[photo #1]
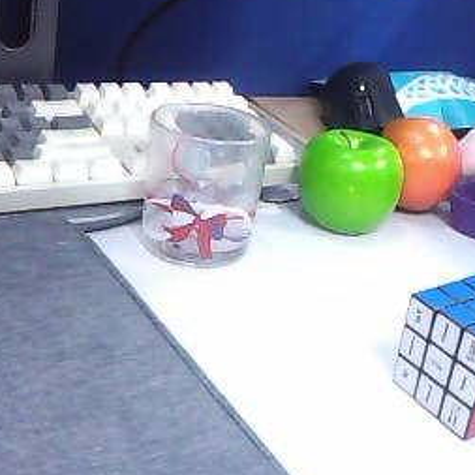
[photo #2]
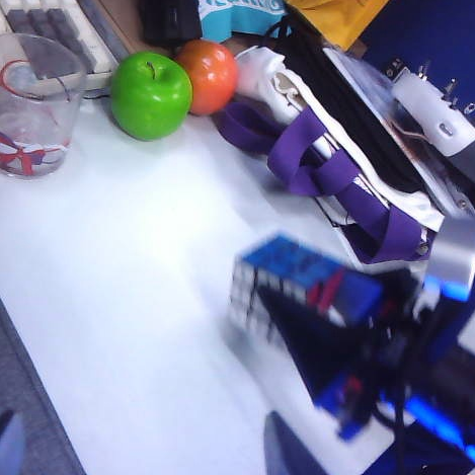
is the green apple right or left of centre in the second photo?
left
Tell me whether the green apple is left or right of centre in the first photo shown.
right
